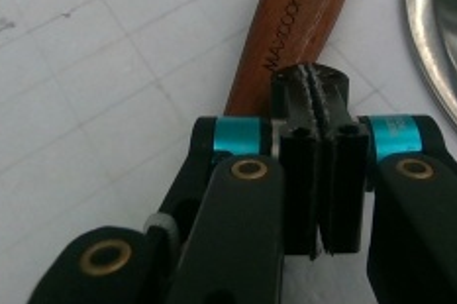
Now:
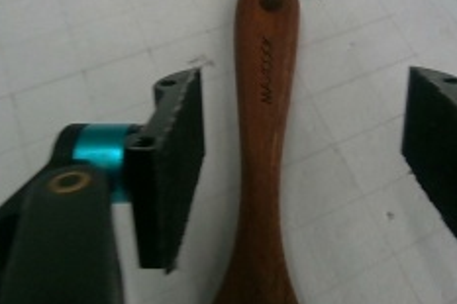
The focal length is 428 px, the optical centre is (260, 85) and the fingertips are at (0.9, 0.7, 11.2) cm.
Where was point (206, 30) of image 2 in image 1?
out of view
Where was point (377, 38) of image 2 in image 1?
out of view
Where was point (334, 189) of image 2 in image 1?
[156, 130]
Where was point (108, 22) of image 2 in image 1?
out of view
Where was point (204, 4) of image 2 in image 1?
out of view
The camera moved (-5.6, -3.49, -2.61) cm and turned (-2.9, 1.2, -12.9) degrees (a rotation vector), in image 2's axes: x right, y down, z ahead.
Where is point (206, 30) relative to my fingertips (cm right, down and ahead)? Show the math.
Match in image 1: out of view, so can't triangulate
Depth by eye: about 16.2 cm
Right of the camera = (x - centre x) * depth / focal length = (206 - 260) * 16.2 / 428 = -2.0 cm
Down from the camera = (y - centre y) * depth / focal length = (30 - 85) * 16.2 / 428 = -2.1 cm
Offset = (right, down, depth) - fingertips = (-2.0, -2.1, 16.2) - (0.9, 0.7, 11.2) = (-2.9, -2.8, 5.0) cm
Would closing now pinch that exact spot? no
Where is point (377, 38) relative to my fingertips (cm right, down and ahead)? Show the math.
Match in image 1: out of view, so can't triangulate
Depth by eye: about 16.9 cm
Right of the camera = (x - centre x) * depth / focal length = (377 - 260) * 16.9 / 428 = 4.6 cm
Down from the camera = (y - centre y) * depth / focal length = (38 - 85) * 16.9 / 428 = -1.9 cm
Offset = (right, down, depth) - fingertips = (4.6, -1.9, 16.9) - (0.9, 0.7, 11.2) = (3.7, -2.6, 5.7) cm
Would closing now pinch that exact spot? no
